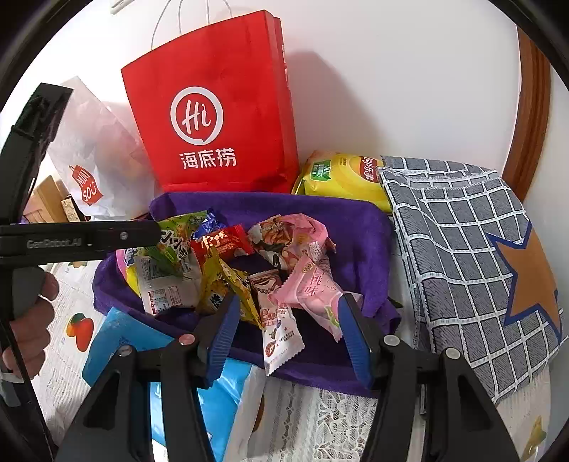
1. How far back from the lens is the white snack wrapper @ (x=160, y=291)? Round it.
7 inches.
